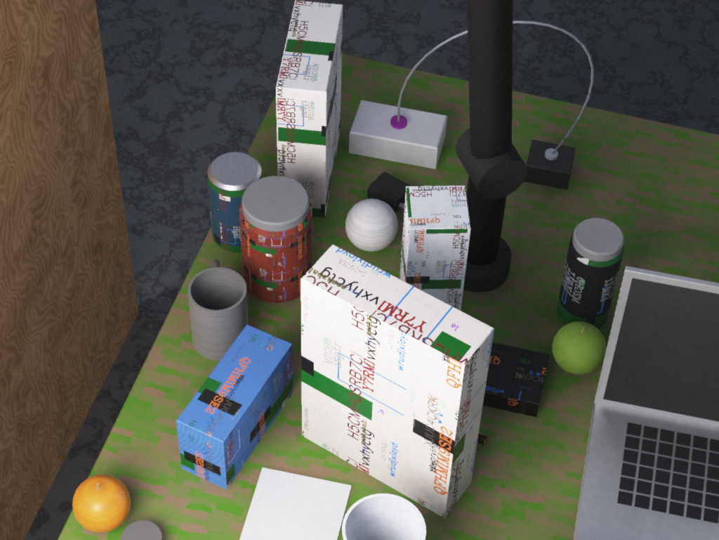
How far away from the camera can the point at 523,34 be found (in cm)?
333.4

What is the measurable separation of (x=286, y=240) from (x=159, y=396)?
0.775 ft

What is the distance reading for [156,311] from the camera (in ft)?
9.135

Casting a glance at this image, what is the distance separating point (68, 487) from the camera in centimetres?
252.8

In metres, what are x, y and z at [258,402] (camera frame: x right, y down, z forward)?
(-0.112, 0.147, 1.642)

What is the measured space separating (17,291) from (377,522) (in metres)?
0.848

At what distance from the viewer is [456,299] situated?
5.601ft

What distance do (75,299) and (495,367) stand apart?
3.065ft

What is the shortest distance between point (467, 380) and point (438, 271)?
0.770 ft

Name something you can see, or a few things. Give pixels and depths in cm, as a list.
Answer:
- can (229,195): 180.0 cm

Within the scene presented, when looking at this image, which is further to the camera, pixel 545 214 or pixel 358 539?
pixel 545 214

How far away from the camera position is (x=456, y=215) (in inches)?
64.07

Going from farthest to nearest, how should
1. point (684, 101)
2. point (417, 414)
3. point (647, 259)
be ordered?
point (684, 101), point (647, 259), point (417, 414)

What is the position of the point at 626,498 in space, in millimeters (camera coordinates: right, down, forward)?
(297, 254, 1645)

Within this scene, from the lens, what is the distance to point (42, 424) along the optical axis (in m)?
2.419

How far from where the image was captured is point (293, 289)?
1814 mm

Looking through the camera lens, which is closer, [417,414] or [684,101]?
[417,414]

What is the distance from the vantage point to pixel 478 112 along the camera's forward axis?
1641 mm
